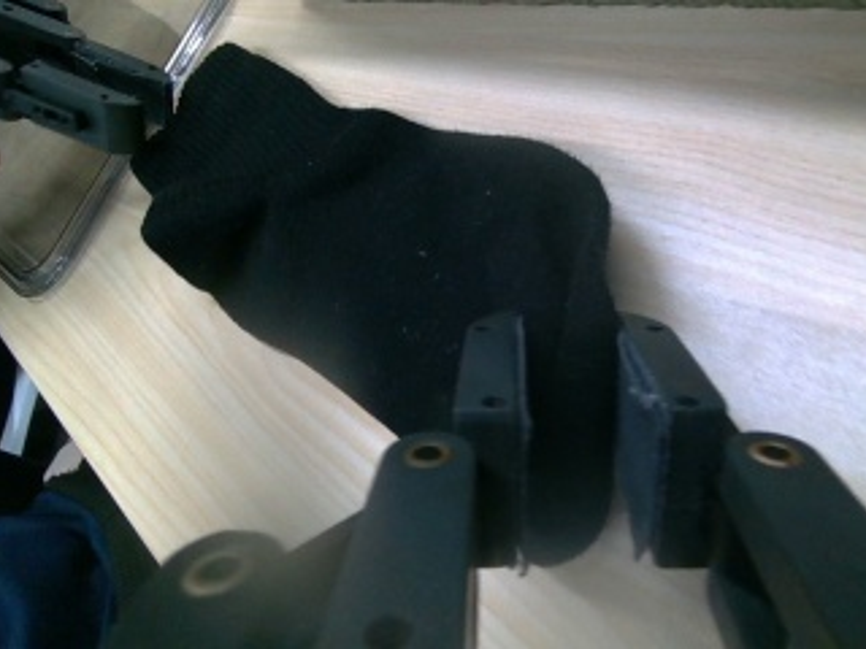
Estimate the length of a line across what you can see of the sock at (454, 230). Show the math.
True span ≈ 8.1 cm
Edges: (334, 379), (526, 142)
Span in pixels = sqrt((526 - 334)^2 + (379 - 142)^2) = 305 px
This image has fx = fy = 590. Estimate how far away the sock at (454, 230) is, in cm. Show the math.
Depth = focal length * true span / span in pixels = 590 * 8.1 / 305 = 15.7 cm
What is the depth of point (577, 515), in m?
0.094
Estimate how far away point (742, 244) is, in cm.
11.9
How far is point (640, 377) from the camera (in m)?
0.082
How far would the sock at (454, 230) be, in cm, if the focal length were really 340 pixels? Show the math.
Depth = focal length * true span / span in pixels = 340 * 8.1 / 305 = 9.0 cm
